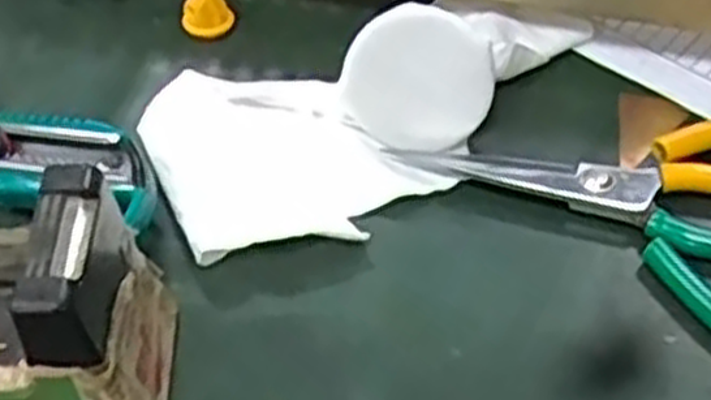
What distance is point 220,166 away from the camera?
359mm

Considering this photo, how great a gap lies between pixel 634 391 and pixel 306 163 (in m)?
0.139

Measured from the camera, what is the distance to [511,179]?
1.174 ft

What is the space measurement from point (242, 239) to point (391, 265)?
0.166ft

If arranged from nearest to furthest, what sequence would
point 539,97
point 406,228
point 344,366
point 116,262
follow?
point 116,262 < point 344,366 < point 406,228 < point 539,97

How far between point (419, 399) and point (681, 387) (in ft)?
0.268

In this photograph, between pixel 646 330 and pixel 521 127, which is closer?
pixel 646 330

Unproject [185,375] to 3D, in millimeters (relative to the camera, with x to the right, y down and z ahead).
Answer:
(-53, 55, 319)

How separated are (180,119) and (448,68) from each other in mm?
100

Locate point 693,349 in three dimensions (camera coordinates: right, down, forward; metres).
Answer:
(0.108, 0.048, 0.316)

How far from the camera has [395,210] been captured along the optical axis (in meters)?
0.357

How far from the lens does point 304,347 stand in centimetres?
32.2

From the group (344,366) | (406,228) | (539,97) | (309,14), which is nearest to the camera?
(344,366)

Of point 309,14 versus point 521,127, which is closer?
point 521,127

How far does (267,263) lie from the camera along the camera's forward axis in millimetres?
345

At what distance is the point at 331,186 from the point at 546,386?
0.342 ft

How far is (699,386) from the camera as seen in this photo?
12.13 inches

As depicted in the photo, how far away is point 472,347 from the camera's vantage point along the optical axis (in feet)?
1.049

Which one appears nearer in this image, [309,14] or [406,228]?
[406,228]

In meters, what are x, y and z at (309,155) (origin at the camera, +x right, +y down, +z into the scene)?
(-0.017, -0.016, 0.367)

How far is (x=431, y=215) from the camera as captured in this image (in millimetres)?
355

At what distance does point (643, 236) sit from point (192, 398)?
0.161m

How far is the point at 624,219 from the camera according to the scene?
1.134ft
